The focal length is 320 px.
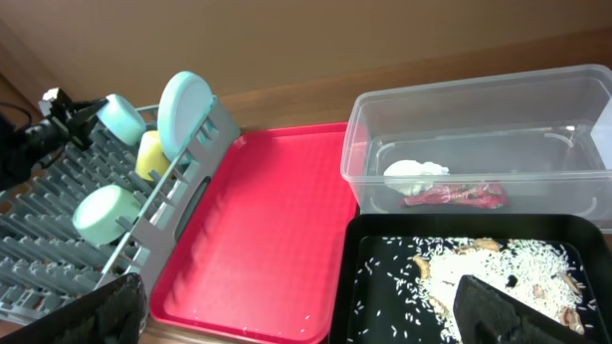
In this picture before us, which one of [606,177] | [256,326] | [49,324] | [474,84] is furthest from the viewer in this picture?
[474,84]

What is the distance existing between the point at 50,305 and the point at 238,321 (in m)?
0.341

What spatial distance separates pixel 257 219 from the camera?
21.39 inches

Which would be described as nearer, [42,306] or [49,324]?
[49,324]

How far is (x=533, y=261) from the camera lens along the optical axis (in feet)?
1.198

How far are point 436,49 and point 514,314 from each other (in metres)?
0.720

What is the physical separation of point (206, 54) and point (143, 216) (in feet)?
1.597

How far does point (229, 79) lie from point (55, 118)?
408 mm

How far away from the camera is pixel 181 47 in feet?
2.663

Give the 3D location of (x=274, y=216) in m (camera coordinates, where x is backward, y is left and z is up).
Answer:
(-0.535, 0.053, -0.073)

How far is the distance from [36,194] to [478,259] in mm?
905

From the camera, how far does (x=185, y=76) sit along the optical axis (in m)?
0.576

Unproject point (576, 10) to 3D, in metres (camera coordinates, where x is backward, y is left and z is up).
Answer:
(-0.584, -0.485, 0.290)

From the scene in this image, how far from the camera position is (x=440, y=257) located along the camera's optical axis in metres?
0.402

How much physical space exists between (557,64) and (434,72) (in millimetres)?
203

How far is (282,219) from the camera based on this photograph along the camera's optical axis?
1.725 feet

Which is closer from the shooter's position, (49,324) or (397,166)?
(49,324)

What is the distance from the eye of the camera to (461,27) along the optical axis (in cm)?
64.2

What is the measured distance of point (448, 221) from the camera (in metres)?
0.410

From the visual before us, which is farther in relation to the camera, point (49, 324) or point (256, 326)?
point (256, 326)

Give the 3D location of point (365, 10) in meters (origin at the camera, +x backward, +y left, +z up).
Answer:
(-0.656, -0.121, 0.329)

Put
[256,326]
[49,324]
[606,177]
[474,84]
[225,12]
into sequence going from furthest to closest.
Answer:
1. [225,12]
2. [474,84]
3. [256,326]
4. [606,177]
5. [49,324]

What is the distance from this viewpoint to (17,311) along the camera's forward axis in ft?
1.568
